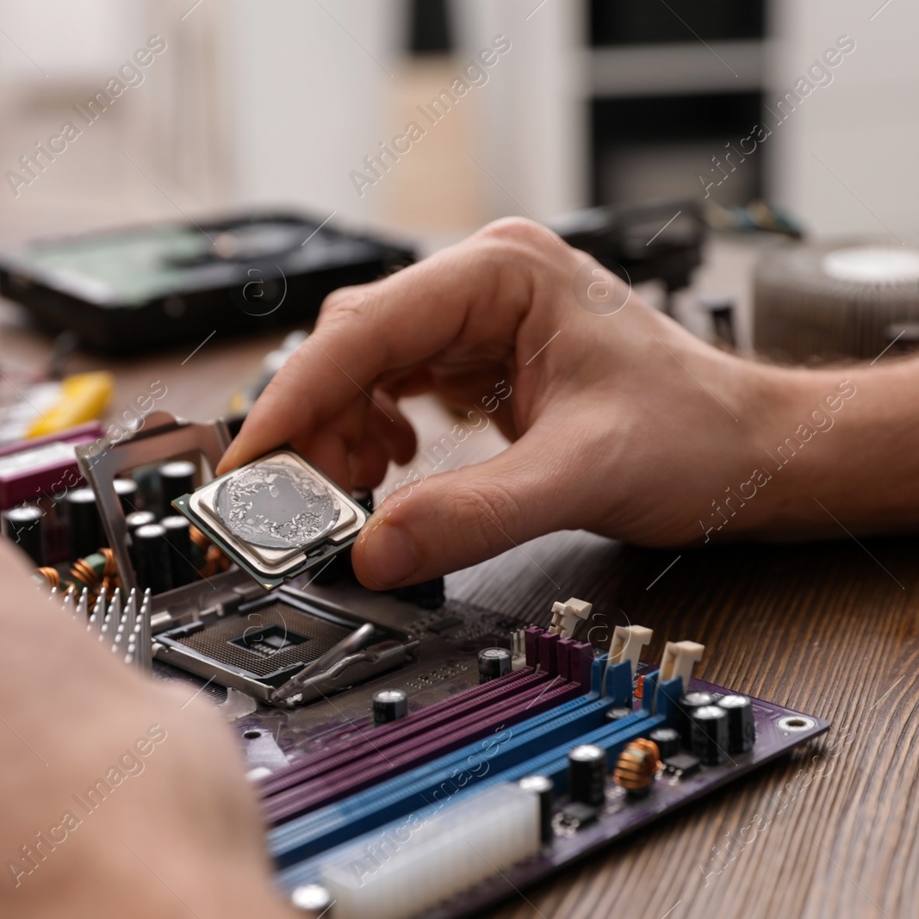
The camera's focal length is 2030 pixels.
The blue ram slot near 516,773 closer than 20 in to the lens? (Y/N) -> Y
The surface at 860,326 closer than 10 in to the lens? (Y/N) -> N
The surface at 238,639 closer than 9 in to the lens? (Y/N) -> N
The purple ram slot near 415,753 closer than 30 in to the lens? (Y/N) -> Y
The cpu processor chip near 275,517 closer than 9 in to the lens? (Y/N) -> N
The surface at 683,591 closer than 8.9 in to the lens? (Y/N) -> N
